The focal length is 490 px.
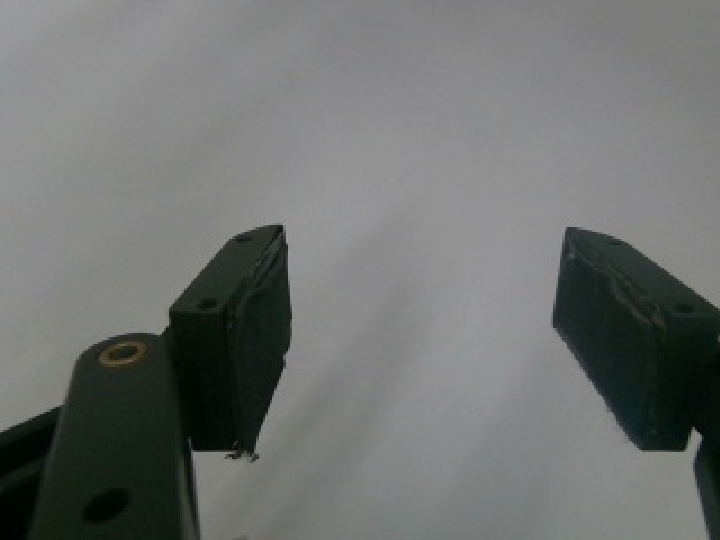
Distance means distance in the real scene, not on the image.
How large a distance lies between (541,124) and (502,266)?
0.228 feet

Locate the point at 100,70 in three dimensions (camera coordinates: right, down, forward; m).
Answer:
(-0.097, -0.075, 0.190)

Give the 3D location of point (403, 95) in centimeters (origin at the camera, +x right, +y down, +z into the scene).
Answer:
(1.8, -7.2, 20.1)

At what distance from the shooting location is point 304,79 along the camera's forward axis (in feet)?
0.651

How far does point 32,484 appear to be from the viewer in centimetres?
6.8

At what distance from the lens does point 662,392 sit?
0.074 metres

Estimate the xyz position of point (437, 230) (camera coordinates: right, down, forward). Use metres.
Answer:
(0.029, -0.015, 0.182)

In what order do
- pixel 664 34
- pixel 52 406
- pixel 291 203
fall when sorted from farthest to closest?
pixel 664 34 → pixel 291 203 → pixel 52 406

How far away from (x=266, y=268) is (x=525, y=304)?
11.4 cm

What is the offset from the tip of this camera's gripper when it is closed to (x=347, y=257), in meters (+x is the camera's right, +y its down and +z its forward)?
(-0.016, 0.000, 0.068)

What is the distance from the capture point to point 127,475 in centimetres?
5.7

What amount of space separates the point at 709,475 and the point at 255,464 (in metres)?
0.121

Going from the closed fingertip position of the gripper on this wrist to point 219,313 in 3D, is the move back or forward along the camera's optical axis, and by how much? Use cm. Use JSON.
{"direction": "back", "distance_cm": 3.1}

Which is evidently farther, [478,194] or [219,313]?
[478,194]

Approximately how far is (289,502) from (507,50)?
20.2cm

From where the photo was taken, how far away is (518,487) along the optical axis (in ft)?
0.506

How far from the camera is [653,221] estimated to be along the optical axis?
193 mm

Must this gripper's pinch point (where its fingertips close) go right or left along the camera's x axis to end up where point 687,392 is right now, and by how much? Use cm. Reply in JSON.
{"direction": "right", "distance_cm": 4.0}

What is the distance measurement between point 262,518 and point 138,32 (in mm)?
184

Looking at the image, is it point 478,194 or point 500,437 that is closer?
point 500,437

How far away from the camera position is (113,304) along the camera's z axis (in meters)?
0.162

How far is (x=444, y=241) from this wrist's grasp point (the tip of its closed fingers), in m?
0.077

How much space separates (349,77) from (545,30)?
0.099 m

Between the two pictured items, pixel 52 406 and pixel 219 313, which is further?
pixel 52 406

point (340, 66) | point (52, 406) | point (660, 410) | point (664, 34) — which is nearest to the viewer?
point (660, 410)

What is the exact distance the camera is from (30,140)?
0.178 meters

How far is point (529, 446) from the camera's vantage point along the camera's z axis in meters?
0.159
